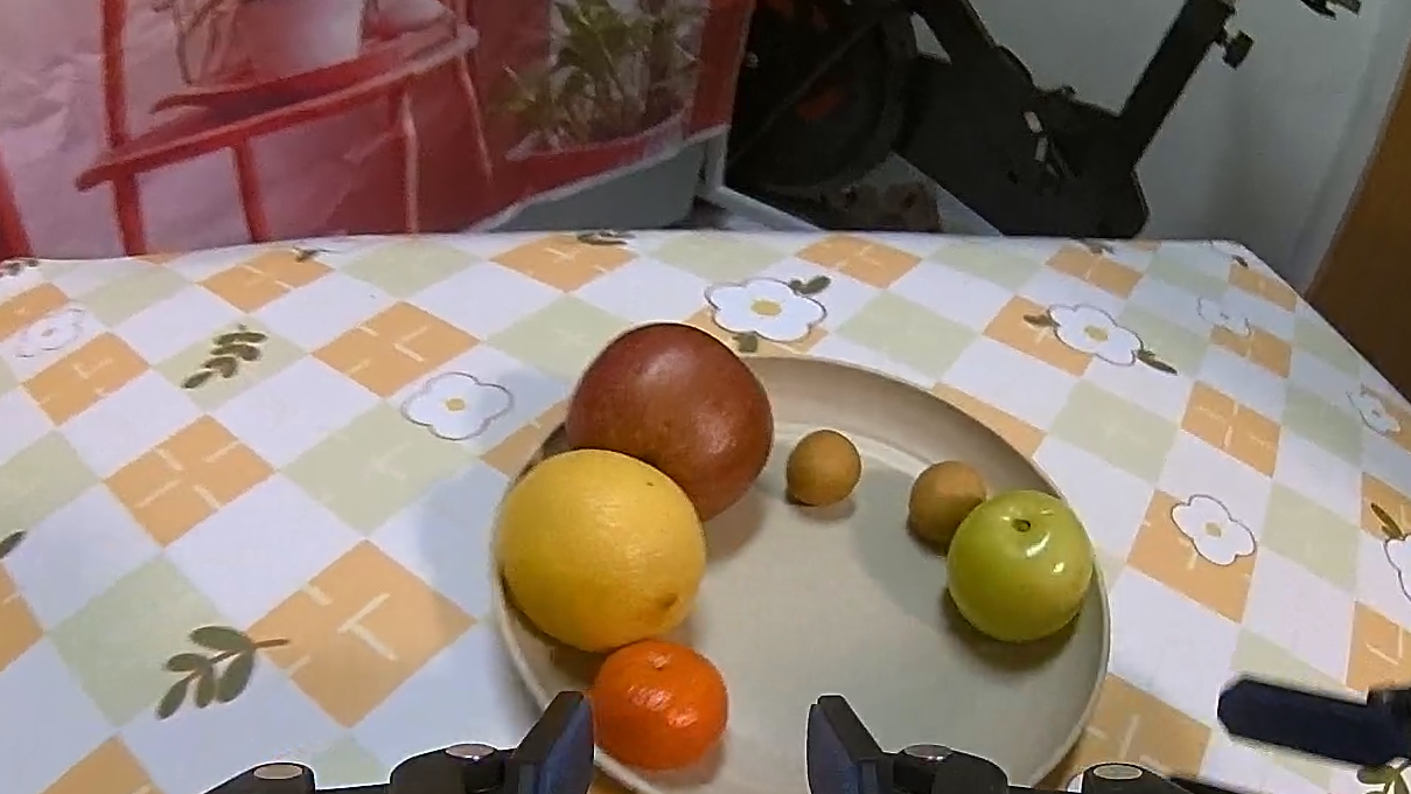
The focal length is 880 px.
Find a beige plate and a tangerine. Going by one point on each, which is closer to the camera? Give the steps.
Beige plate: pixel (831, 631), depth ~ 27.2 cm
Tangerine: pixel (658, 703), depth ~ 21.8 cm
Comparison: 21.8 < 27.2
Closer: tangerine
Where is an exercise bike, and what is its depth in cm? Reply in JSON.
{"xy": [1006, 70], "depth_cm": 96.8}
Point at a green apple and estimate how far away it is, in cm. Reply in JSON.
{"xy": [1020, 566], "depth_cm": 25.2}
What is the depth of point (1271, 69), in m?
1.011
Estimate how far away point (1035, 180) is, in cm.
114.2
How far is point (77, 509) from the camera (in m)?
0.279
